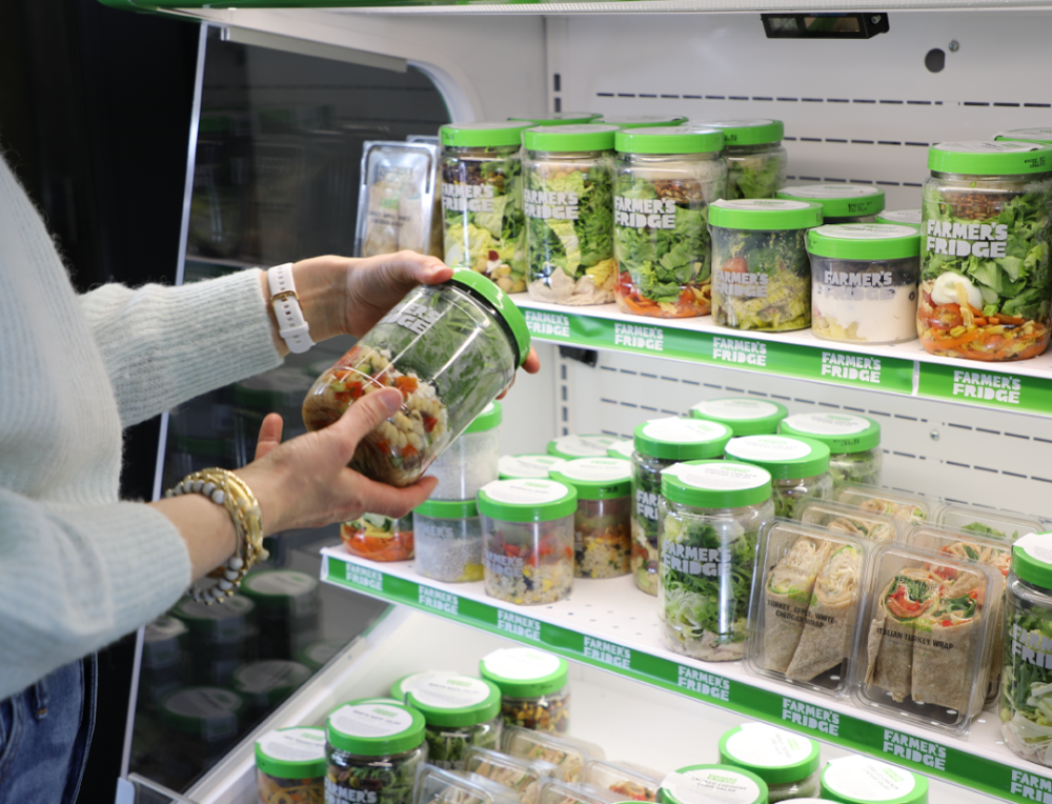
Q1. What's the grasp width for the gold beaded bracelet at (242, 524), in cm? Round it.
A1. 8

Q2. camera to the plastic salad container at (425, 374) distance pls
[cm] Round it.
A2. 105

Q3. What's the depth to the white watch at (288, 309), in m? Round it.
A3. 1.23

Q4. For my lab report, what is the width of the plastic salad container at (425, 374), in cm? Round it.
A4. 9

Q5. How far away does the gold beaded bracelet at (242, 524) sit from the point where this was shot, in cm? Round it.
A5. 97

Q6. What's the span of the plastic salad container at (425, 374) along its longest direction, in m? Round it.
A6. 0.15

